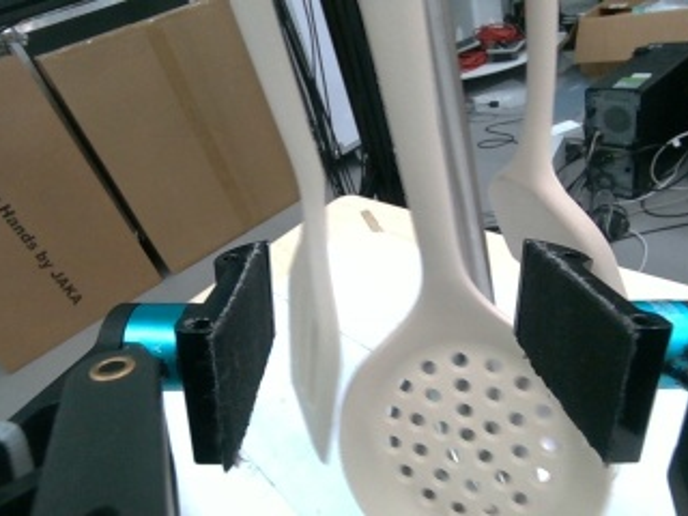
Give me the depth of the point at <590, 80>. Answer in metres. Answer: 2.327 m
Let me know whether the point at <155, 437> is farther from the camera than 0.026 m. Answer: Yes
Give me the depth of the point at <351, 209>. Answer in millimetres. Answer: 638 mm
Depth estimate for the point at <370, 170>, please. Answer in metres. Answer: 1.507 m
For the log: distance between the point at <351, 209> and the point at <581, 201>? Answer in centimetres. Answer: 115.4 cm
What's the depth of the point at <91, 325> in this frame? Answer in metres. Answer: 1.795 m
